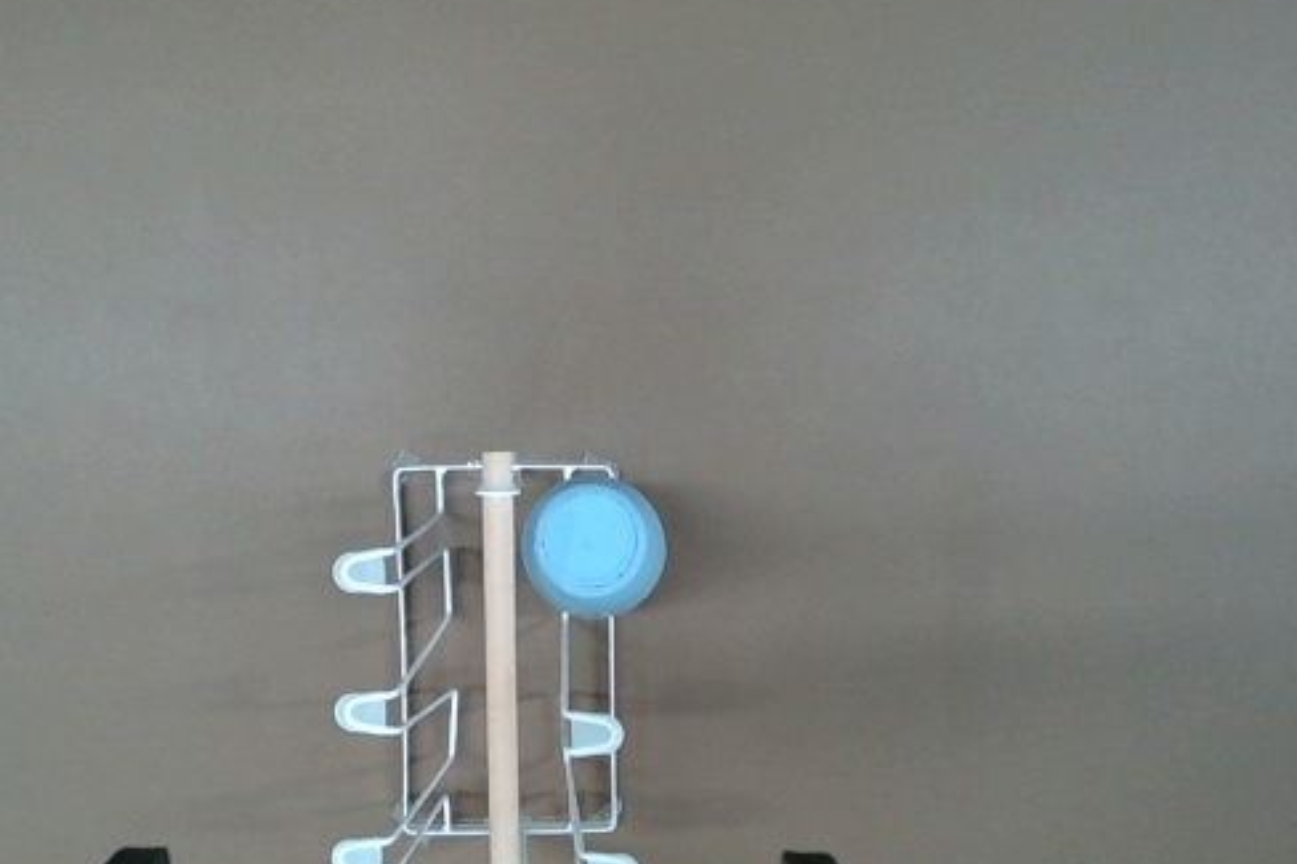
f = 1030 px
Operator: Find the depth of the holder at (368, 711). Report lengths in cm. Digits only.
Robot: 48.6
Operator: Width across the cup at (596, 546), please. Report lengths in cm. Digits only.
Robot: 6.8
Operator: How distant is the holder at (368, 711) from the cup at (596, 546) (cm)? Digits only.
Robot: 13.3
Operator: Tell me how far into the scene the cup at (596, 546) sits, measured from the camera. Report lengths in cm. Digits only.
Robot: 47.2
